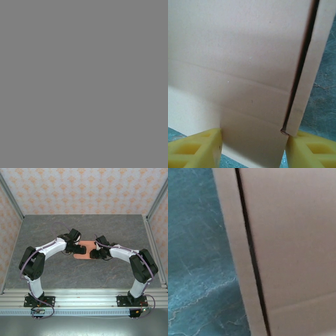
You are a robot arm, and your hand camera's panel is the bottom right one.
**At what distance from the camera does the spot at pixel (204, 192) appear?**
0.135 m

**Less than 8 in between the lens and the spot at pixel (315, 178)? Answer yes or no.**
Yes

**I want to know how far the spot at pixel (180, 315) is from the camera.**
0.141 m

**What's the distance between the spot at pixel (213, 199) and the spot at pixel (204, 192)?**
0.006 m

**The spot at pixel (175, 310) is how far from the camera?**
0.141 m

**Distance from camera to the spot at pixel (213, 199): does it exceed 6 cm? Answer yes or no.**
Yes

